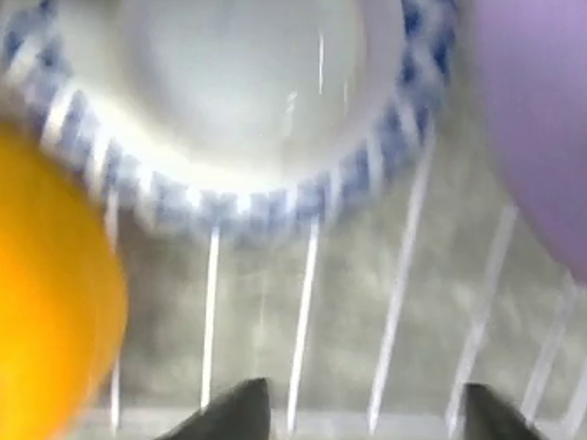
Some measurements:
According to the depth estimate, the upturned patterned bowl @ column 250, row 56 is 13.1 cm from the camera.
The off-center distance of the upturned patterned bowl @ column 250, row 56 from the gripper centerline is 2.1 cm left.
